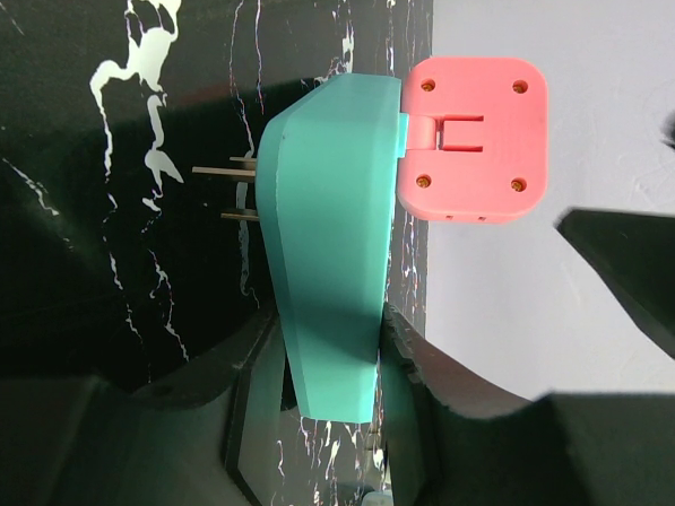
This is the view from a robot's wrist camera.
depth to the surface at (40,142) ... 3.2 in
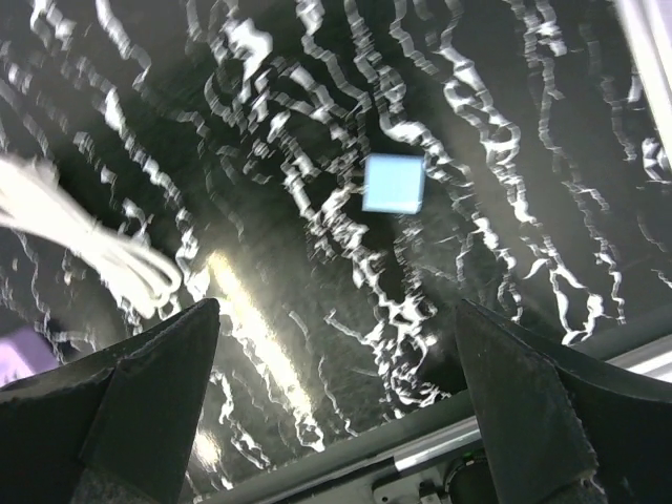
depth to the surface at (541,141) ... 12.9 in
